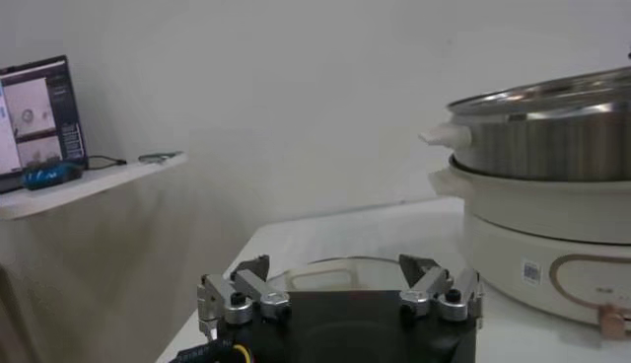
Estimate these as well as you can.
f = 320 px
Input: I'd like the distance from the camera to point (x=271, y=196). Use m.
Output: 0.788 m.
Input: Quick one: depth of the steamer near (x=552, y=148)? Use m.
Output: 0.276 m.
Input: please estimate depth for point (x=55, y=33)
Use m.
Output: 0.769 m.
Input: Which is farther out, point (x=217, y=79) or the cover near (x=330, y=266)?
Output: Point (x=217, y=79).
